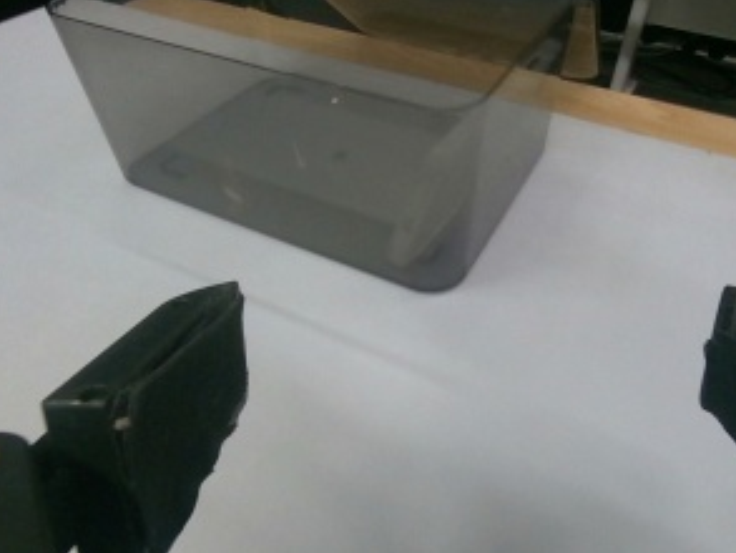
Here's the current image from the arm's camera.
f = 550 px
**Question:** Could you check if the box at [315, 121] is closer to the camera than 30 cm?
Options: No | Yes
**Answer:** Yes

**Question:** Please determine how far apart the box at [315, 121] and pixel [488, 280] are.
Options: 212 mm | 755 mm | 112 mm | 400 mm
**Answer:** 112 mm

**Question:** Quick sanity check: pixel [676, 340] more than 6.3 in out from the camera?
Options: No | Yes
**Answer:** Yes

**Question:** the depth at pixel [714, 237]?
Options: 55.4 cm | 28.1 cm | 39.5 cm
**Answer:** 28.1 cm

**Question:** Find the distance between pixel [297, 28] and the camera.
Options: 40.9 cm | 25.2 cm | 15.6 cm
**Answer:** 40.9 cm

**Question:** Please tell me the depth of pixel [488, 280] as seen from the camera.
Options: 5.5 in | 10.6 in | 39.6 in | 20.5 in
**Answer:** 10.6 in

